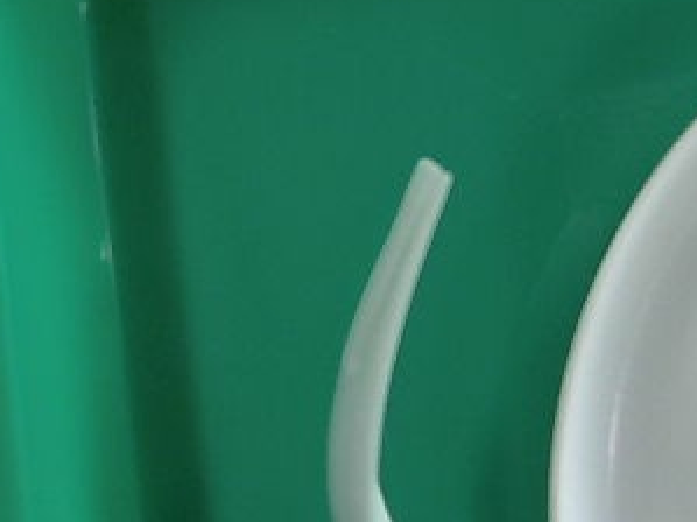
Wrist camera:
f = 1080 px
Calculate the distance from the surface at (x=343, y=287) to the surface at (x=677, y=213). No need to be exact. Spell it out.
Answer:
Six centimetres
In this picture, how far from the camera is the surface at (x=481, y=75)? No need to be exact. Spell it out.
Answer:
Nineteen centimetres
Using depth, how far is the surface at (x=241, y=38) from the surface at (x=693, y=448)? No need to be exact. Spell it out.
Answer:
Ten centimetres
Estimate how far the surface at (x=129, y=164) lies from the surface at (x=481, y=75) in the physical scene. No need to be exact. Spell it out.
Answer:
Six centimetres
Report the depth value at the surface at (x=677, y=213). No need to be exact. Spell it out.
Answer:
Eighteen centimetres
Give me the range from the camera to the surface at (x=182, y=241). No need to be exact. Spell it out.
Answer:
Nineteen centimetres
Could you estimate how far the surface at (x=343, y=287) is from the camera? No need to be exact. Spell it out.
Answer:
Nineteen centimetres
